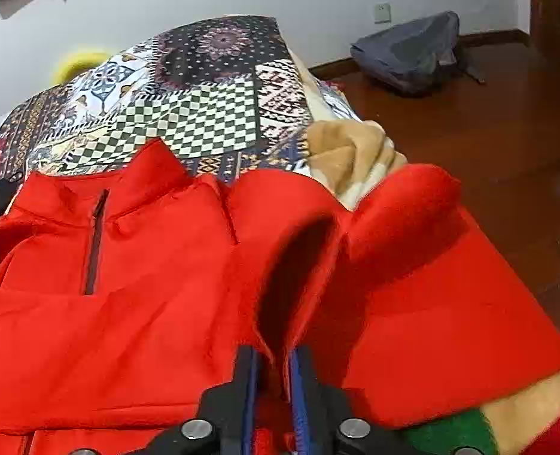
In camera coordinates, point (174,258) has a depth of 26 centimetres.
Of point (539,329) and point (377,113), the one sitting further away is point (377,113).
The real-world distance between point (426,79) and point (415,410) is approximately 136 centimetres.
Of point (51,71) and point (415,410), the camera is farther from point (51,71).
